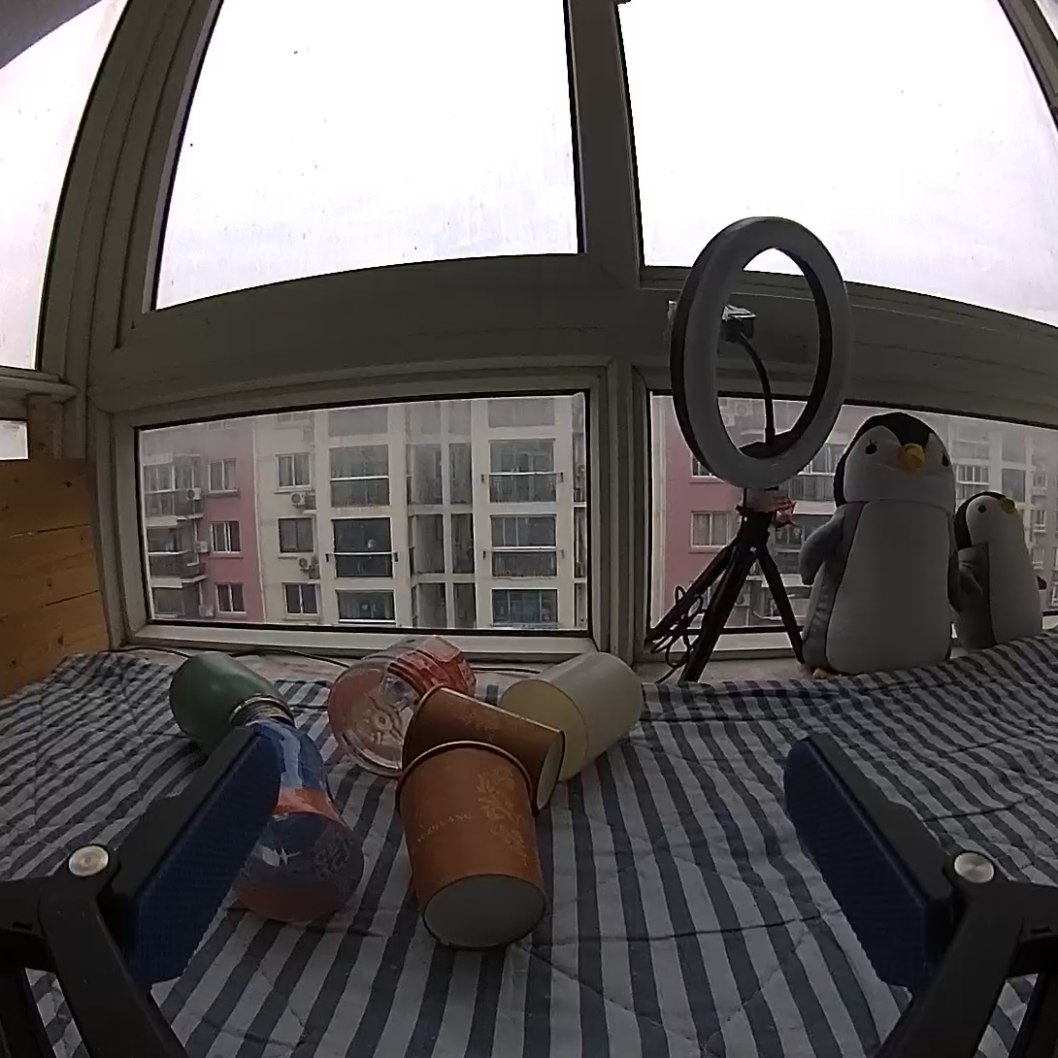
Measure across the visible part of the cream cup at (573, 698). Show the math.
Real size ≈ 7.1 cm
Opposite edges: (549, 667), (611, 746)
Apparent size = √((611 − 549)² + (746 − 667)²) = 100 px
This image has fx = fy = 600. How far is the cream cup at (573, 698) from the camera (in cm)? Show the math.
Depth = focal length × real size / apparent size = 600 × 7.1 / 100 = 42.6 cm
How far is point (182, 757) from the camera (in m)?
0.399
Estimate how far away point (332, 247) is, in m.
0.650
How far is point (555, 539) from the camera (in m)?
0.724
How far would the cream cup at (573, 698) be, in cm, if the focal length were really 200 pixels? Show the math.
Depth = focal length × real size / apparent size = 200 × 7.1 / 100 = 14.2 cm
